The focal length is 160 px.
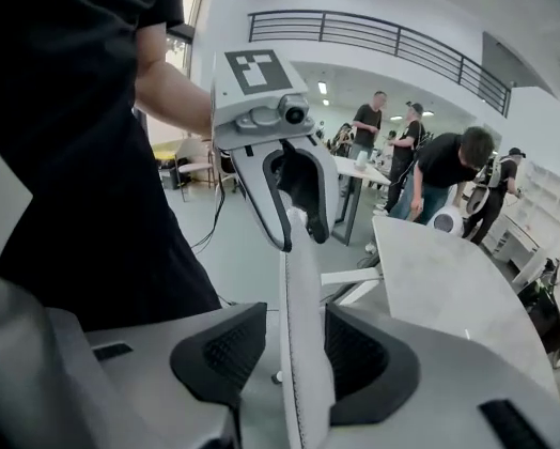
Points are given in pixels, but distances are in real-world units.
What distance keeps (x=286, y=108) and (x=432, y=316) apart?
457 mm

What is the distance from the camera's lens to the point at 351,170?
1.133m

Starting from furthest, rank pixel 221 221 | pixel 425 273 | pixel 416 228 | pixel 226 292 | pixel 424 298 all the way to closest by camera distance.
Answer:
1. pixel 221 221
2. pixel 226 292
3. pixel 416 228
4. pixel 425 273
5. pixel 424 298

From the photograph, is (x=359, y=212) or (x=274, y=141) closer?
(x=274, y=141)

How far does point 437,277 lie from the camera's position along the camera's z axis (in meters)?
0.322

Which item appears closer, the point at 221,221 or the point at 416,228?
the point at 416,228

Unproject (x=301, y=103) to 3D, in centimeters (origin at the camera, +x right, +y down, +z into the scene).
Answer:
(1.8, -11.4, 13.0)

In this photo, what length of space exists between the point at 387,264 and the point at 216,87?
482 millimetres

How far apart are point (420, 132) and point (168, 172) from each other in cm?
345.9

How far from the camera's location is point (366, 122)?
1950mm

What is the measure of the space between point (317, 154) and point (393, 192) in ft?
8.062

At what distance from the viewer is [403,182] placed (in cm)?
186.5

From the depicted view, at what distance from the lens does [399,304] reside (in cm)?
26.8

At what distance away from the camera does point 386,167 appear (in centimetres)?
206.1

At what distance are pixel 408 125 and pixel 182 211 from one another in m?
2.994

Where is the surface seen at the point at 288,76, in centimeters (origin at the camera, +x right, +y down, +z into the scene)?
(0.5, -14.8, 12.8)

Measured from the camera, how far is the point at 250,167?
0.140 m

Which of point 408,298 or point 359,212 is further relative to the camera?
point 359,212

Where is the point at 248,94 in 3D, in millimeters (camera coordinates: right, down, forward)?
(-30, -114, 120)

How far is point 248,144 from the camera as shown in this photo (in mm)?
144

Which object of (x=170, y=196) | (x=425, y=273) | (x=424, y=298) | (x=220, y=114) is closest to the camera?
(x=220, y=114)

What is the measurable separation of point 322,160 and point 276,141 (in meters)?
0.051

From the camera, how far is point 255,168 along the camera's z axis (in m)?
0.141
